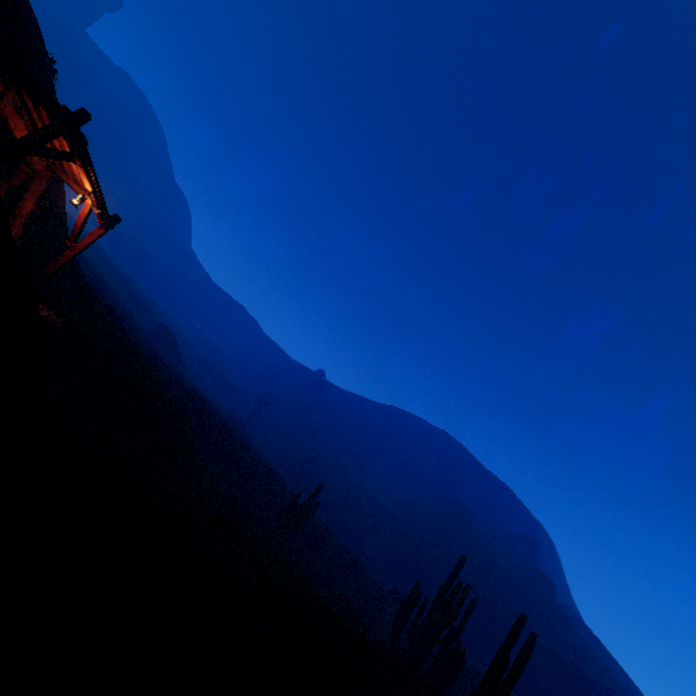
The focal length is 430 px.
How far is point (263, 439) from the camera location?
66.3 m

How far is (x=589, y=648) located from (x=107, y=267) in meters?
86.9

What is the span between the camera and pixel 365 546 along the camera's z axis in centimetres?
4959

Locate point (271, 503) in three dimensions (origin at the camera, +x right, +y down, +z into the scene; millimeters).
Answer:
(-5640, 11573, 31164)

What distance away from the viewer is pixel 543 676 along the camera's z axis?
39.8m

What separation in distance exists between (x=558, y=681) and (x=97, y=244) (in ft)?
294

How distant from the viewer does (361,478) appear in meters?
70.1

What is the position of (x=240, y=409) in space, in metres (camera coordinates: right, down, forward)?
(-17.91, 10.57, 71.49)

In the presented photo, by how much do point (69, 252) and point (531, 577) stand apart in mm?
67996

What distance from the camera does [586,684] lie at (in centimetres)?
4077

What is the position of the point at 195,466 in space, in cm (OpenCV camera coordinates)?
(-647, 506, 1803)

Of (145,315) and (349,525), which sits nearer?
(349,525)

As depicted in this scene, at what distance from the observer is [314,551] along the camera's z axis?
30.7m

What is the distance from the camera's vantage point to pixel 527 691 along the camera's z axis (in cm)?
3818

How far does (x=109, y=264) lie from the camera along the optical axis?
230 ft

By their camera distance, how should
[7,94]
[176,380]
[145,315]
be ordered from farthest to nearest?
1. [145,315]
2. [176,380]
3. [7,94]

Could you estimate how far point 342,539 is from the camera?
49520 mm

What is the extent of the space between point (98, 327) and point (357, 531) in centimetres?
4341

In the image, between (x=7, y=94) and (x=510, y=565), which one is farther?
(x=510, y=565)

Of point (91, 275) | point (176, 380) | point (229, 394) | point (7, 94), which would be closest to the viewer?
point (7, 94)

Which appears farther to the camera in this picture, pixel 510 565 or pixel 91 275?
pixel 510 565

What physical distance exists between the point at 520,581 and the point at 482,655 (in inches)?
713

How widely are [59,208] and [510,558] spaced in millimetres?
68601
